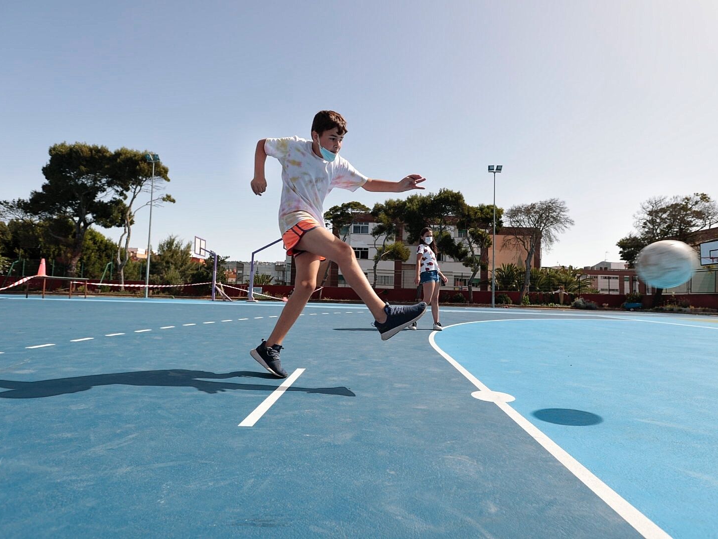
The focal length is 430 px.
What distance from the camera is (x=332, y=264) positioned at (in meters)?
46.7

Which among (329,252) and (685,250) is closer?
(329,252)

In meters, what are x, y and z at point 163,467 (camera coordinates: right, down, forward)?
(-0.93, 0.94, 2.09)

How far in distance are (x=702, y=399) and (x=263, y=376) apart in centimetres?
389

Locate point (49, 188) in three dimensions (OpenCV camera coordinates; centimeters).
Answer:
(-2802, -734, 4009)

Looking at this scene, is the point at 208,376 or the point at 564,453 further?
the point at 208,376

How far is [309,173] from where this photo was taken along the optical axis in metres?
3.94

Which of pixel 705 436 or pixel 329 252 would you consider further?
pixel 329 252

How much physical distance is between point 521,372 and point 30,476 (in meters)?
4.21

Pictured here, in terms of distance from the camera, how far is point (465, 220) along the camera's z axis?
4128 cm

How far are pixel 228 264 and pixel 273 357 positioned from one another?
7086 cm

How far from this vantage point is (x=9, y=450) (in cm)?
227

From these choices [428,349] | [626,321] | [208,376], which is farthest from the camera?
[626,321]

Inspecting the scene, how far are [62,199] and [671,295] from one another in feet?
178

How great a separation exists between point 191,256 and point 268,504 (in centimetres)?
4228

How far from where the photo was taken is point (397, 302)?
1631 inches

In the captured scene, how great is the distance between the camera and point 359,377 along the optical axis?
13.8ft

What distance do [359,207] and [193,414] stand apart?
41169 mm

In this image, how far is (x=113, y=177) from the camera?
4146 centimetres

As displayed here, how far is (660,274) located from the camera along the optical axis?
8372 millimetres

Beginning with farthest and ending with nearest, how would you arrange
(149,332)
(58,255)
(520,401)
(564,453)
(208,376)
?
(58,255), (149,332), (208,376), (520,401), (564,453)

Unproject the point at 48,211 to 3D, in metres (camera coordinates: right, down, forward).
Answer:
(-28.69, -5.32, 40.85)

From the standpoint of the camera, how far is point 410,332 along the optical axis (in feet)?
29.0
